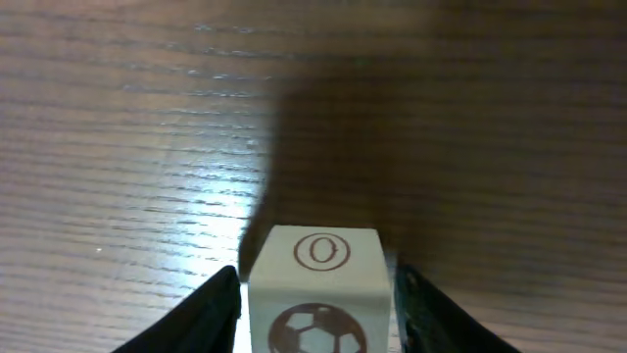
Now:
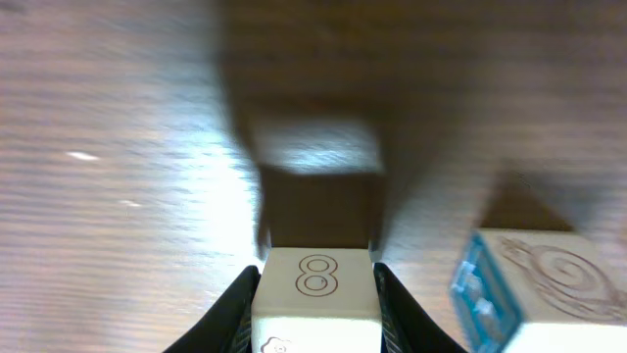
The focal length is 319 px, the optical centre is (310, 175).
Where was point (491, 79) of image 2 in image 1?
[39, 95]
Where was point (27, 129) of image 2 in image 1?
out of view
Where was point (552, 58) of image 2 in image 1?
[74, 80]
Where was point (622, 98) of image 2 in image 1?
[139, 116]
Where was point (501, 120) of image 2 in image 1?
[60, 128]
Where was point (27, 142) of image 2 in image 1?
out of view
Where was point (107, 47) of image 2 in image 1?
out of view
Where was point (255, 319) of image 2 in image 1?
moved
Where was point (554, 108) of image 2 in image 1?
[94, 121]
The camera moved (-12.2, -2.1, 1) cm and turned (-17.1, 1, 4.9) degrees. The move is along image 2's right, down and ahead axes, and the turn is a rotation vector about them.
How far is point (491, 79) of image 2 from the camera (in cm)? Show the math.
Match in image 1: (39, 95)
Lens distortion: small
With the camera's turn undone = (39, 95) rotated by (17.1, -1, -4.9) degrees = (-16, 9)
Shift in x = -16 - 491 = -507 px
Pixels from centre = -16 - 310 = -326 px
Depth = (focal length * move right - pixels from centre * move ahead) / shift = (319 * (-12.2) - (-326) * 1) / (-507) = (-3891.8 - (-326)) / (-507) = -3565.8 / (-507) = 7.0 cm
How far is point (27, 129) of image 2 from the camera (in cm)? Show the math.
Match in image 1: out of view, so can't triangulate
Depth by eye: about 8.0 cm
